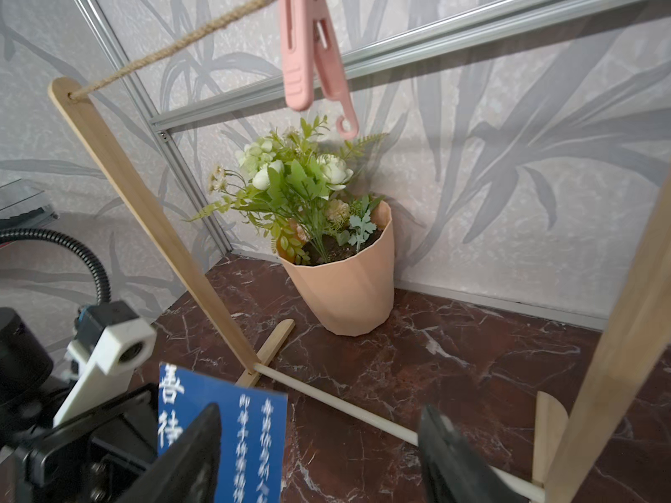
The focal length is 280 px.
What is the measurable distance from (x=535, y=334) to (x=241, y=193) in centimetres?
48.0

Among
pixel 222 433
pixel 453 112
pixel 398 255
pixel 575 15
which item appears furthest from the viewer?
pixel 398 255

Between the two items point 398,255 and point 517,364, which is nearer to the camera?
point 517,364

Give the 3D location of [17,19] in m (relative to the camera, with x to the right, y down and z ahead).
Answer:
(-0.620, -0.422, 0.511)

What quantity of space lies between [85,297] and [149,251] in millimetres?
176

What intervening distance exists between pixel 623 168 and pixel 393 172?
0.908 ft

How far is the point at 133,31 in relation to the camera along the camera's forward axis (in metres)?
0.586

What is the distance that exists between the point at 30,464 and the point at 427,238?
0.544 metres

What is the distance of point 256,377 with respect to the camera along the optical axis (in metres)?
0.501

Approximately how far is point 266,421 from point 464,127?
410 mm

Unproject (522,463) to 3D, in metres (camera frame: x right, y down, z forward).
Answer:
(0.211, 0.226, 0.336)

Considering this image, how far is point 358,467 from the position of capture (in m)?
0.369

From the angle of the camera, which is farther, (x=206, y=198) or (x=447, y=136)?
(x=206, y=198)

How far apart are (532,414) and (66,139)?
0.967 m

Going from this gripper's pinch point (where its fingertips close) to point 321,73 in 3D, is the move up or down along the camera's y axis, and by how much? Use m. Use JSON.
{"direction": "up", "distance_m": 0.134}

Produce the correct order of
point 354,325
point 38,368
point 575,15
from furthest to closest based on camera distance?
1. point 354,325
2. point 575,15
3. point 38,368

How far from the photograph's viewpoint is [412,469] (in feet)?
1.165

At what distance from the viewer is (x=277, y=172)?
392 millimetres

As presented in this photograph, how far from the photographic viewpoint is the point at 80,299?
64.0cm

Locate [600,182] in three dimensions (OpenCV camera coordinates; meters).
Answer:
(0.320, -0.078, 0.367)

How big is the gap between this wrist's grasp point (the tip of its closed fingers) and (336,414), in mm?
377

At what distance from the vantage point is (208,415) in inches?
3.26

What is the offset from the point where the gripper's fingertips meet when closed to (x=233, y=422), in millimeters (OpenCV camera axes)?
(-59, 50, 81)

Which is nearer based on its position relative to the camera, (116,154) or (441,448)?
(441,448)

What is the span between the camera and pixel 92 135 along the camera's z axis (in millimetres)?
269

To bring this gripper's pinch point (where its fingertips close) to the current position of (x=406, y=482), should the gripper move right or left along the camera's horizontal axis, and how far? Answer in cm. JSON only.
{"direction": "right", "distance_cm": 9.0}

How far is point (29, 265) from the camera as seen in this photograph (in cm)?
56.0
